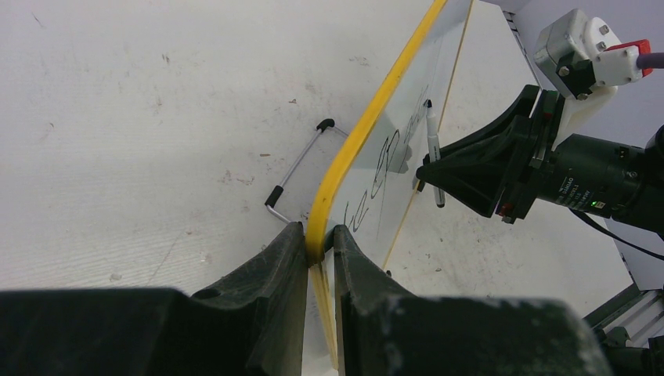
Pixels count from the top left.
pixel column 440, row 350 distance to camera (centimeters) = 3.1
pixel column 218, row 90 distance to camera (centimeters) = 40.1
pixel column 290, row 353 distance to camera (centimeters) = 9.5
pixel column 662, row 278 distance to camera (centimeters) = 71.0
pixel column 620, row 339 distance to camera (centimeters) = 58.8
